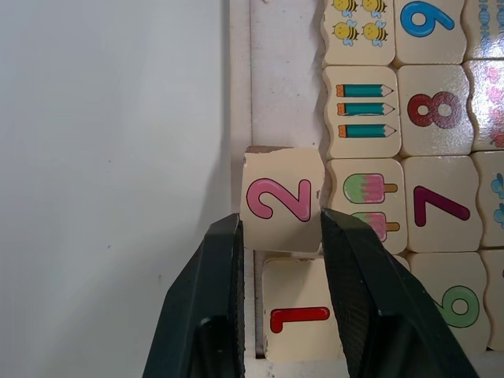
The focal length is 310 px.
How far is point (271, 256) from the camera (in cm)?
11.2
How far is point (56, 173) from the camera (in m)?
0.117
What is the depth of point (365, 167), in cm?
11.4
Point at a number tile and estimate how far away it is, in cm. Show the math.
Pixel: (282, 181)
Edges: (279, 250), (284, 148)
Apparent size = √((284 − 279)² + (250 − 148)²) = 102 px
Real size ≈ 3.3 cm
Depth = focal length × real size / apparent size = 310 × 3.3 / 102 = 10.0 cm
